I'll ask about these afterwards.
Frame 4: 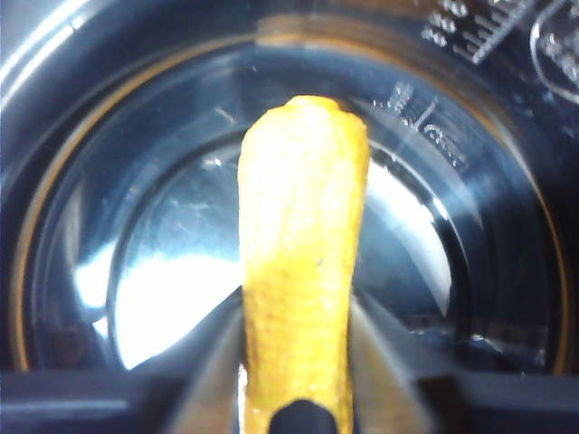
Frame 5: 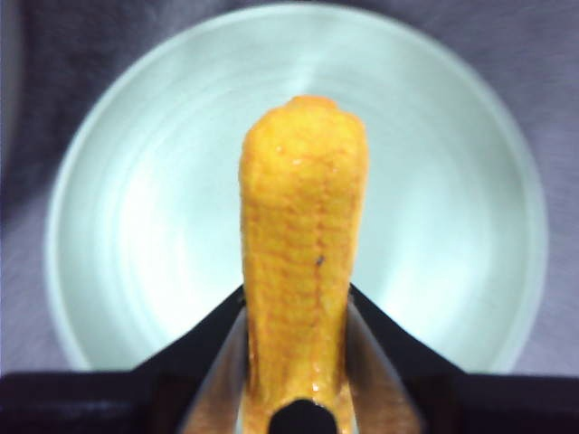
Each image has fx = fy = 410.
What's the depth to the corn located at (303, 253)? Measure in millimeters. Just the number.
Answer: 98
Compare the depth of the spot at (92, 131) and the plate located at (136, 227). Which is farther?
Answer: plate located at (136, 227)
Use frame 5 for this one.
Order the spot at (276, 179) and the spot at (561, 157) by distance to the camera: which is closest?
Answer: spot at (276, 179)
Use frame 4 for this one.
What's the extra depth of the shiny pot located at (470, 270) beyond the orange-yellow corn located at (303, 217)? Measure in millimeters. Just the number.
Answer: 58
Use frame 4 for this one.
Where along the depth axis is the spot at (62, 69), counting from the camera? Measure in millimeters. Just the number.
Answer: 116
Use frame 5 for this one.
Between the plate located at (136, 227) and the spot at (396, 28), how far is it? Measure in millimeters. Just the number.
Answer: 133
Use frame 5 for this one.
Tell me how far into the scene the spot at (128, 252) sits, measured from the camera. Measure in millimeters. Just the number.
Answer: 179
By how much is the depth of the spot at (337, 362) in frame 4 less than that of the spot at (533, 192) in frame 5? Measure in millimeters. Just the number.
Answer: 64
